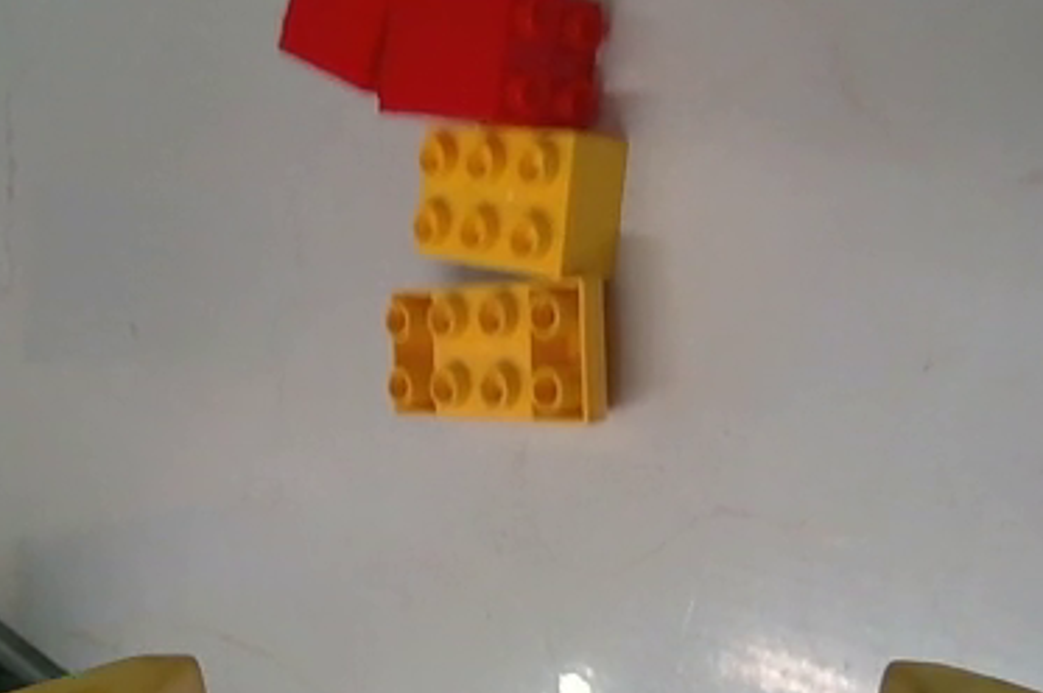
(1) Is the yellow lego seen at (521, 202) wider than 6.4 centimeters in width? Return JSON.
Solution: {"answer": false}
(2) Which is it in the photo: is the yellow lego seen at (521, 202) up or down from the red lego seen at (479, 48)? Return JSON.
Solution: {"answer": "down"}
